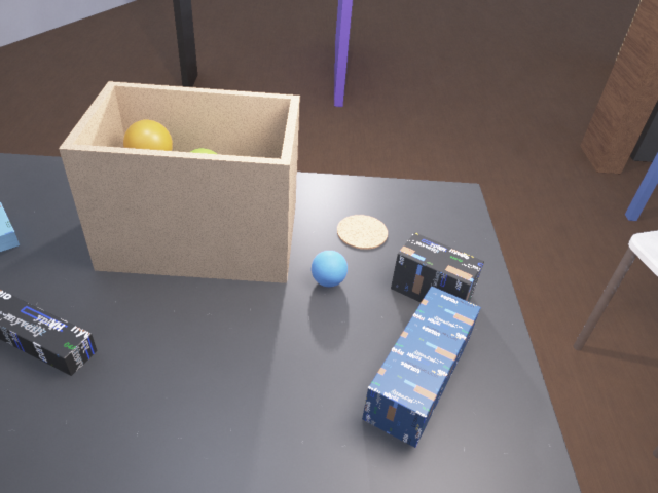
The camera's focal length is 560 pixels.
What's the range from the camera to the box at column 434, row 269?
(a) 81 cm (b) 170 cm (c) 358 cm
(a) 81 cm
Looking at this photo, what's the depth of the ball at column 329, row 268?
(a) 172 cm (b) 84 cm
(b) 84 cm
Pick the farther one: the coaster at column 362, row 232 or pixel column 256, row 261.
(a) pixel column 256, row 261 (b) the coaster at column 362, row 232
(b) the coaster at column 362, row 232
